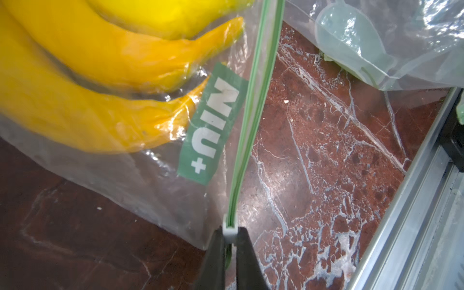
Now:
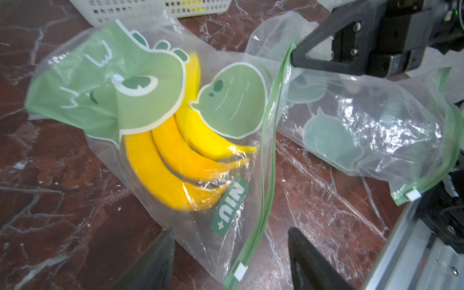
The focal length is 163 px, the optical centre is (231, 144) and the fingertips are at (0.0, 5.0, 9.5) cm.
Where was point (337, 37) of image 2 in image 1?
out of view
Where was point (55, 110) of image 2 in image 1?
out of view
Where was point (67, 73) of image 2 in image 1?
out of view
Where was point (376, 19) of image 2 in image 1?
out of view
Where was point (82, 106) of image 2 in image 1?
out of view
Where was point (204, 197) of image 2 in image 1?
[156, 118]
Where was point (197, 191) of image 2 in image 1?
[138, 110]
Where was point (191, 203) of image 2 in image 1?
[125, 136]
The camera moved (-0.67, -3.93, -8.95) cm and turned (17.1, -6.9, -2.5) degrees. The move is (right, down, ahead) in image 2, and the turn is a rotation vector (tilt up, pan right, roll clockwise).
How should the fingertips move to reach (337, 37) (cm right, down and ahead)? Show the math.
Match in image 1: out of view, so can't triangulate
Depth: about 18.6 cm
Right of the camera: about 12.2 cm
Down from the camera: about -11.4 cm
Offset = (right, down, depth) - fingertips = (12.2, -11.4, 18.6) - (0.0, 5.0, 9.5) = (12.2, -16.4, 9.1) cm
Between the fingers? no
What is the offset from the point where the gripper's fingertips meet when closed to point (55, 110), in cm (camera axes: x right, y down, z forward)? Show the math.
Match in image 1: out of view, so can't triangulate
Depth: about 17.2 cm
Right of the camera: about -18.6 cm
Down from the camera: about -3.3 cm
Offset = (right, down, depth) - fingertips = (-18.6, -3.3, 17.2) - (0.0, 5.0, 9.5) = (-18.6, -8.3, 7.7) cm
Between the fingers? no
